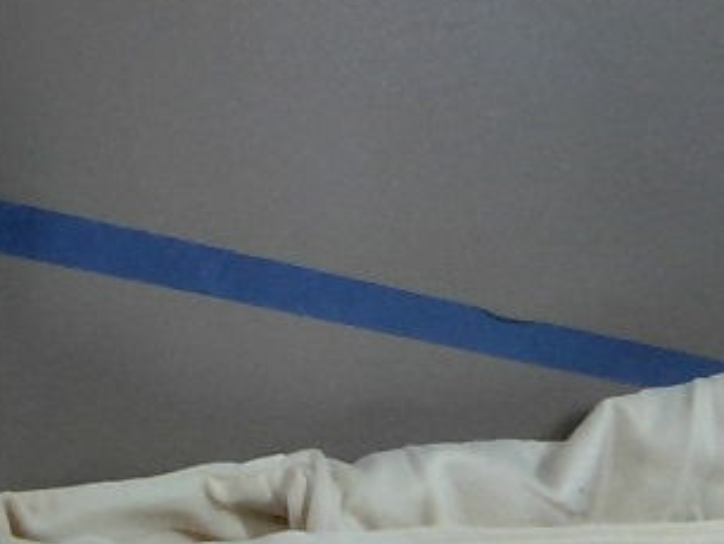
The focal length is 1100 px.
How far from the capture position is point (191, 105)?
22.3cm

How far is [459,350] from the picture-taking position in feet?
0.815

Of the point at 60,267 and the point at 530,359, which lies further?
the point at 530,359

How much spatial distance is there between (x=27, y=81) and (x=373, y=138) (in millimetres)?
75

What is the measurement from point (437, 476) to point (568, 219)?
0.070 m

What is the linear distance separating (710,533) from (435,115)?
10.8 cm

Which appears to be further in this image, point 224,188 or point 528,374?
point 528,374

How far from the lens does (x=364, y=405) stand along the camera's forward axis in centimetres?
23.7

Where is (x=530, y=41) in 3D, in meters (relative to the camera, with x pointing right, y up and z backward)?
(0.040, 0.054, -0.259)

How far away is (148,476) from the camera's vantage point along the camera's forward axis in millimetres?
217

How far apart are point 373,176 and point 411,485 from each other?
0.213 ft

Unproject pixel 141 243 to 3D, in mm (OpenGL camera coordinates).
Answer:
(-44, 6, -218)

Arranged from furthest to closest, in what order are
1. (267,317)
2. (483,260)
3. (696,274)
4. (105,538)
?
(696,274)
(483,260)
(267,317)
(105,538)

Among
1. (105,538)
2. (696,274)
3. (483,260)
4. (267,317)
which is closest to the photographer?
(105,538)

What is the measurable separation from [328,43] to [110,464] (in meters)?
0.098

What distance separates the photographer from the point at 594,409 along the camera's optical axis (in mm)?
256

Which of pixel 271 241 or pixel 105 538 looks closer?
pixel 105 538

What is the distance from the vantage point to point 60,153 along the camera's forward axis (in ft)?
0.692

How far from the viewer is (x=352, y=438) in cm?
23.6

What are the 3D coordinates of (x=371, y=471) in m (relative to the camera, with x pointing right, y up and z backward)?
(0.002, -0.040, -0.230)

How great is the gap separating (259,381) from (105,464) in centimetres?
3.5

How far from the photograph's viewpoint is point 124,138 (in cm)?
21.6

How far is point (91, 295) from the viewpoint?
0.213 metres
